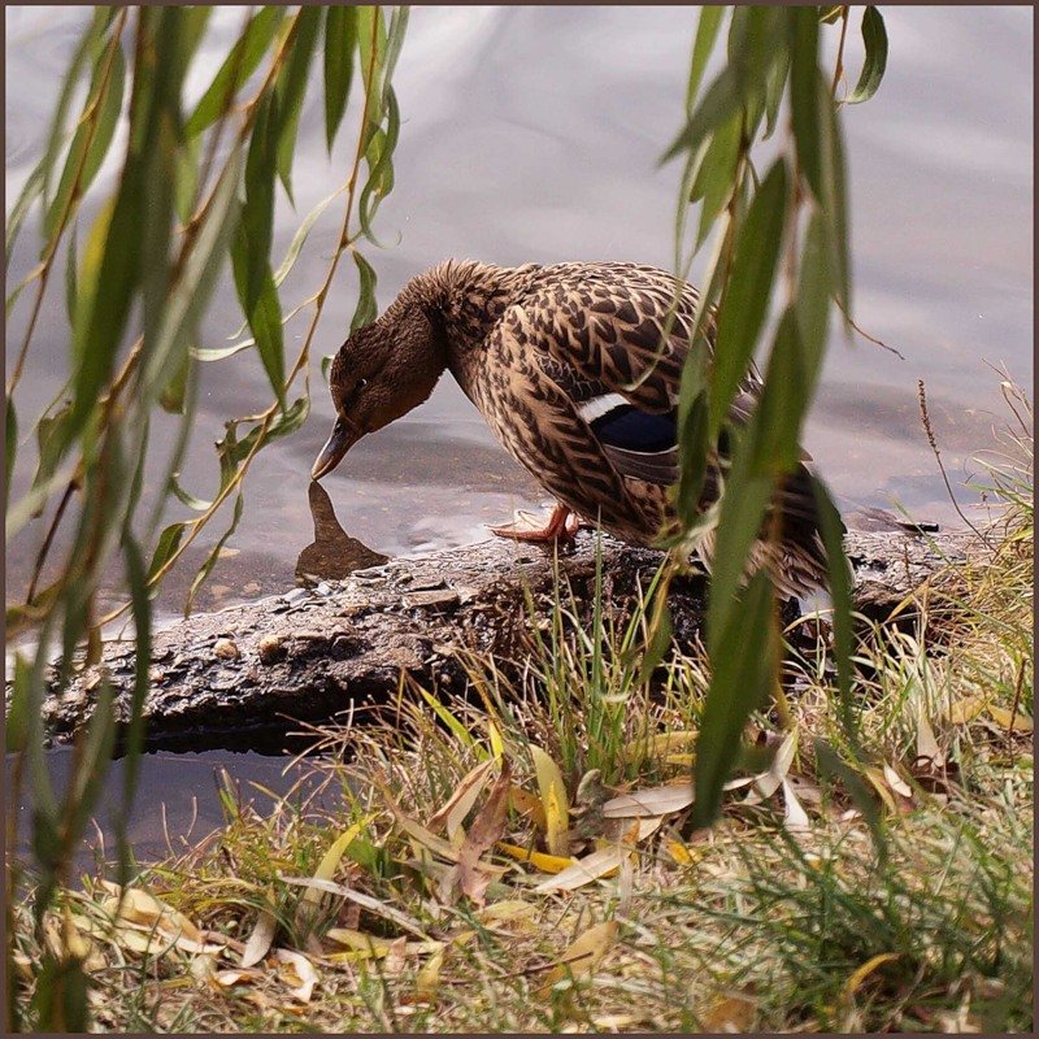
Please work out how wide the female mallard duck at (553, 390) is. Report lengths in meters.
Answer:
0.232 m.
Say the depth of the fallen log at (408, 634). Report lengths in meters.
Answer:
1.464 m.
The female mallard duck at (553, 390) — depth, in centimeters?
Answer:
150.4 cm.
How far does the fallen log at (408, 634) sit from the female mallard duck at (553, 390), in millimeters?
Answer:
225 mm.
